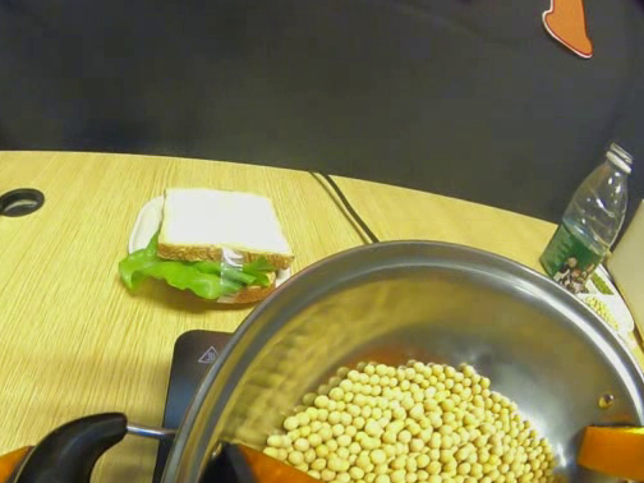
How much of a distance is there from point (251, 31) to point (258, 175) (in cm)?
22.9

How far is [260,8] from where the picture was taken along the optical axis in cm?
46.1

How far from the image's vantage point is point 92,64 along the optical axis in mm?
447

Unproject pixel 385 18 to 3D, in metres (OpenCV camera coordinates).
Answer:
(0.131, -0.337, 0.493)

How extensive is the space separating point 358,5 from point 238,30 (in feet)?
0.57

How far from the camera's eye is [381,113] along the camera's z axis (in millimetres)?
600

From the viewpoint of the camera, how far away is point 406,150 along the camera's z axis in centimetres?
65.3

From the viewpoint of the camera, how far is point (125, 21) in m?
0.42

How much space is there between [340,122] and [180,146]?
9.65 inches

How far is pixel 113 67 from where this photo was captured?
45.9 cm

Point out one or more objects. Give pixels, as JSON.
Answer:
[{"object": "sandwich", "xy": [214, 240]}, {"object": "pot", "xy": [405, 323]}, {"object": "soybeans", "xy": [431, 445]}]

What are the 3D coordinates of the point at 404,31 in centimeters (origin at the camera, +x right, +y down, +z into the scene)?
(15.9, -32.5, 51.2)

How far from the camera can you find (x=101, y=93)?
48.0 centimetres

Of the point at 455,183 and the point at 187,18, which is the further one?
the point at 455,183

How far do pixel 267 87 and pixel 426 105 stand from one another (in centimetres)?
24.9

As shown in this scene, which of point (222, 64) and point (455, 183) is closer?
point (222, 64)

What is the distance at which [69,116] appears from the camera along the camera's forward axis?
0.49 m
